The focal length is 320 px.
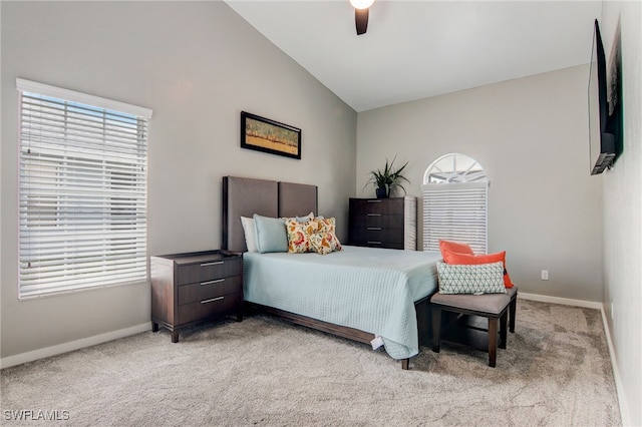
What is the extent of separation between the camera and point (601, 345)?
106 inches

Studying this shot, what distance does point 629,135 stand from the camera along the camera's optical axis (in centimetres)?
148

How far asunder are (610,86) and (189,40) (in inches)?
138

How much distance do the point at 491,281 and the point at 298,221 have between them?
7.08 ft

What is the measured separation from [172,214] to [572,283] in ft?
15.4

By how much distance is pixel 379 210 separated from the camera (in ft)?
16.6

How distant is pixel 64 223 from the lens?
2.49 meters

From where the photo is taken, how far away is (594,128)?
7.06 ft

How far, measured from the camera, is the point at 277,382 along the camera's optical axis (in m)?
2.09

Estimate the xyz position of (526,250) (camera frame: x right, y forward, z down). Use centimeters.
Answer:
(271, 425, 48)

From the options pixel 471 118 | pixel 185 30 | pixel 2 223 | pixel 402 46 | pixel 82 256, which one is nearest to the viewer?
pixel 2 223

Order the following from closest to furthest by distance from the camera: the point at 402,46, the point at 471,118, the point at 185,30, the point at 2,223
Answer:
the point at 2,223 < the point at 185,30 < the point at 402,46 < the point at 471,118

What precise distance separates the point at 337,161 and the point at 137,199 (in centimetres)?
327

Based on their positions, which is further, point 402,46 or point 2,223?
point 402,46

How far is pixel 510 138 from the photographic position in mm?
4359

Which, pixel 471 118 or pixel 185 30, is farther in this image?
pixel 471 118

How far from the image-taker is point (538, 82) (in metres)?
4.18

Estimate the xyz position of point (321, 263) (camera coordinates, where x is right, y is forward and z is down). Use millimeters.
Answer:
(4, 2865, 442)

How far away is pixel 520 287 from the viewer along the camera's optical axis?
14.1 ft

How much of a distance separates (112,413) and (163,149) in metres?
2.22

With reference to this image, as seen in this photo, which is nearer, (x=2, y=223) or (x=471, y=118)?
(x=2, y=223)

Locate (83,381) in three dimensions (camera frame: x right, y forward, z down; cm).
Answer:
(-153, 208, 109)

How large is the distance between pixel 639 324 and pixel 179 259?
302 cm
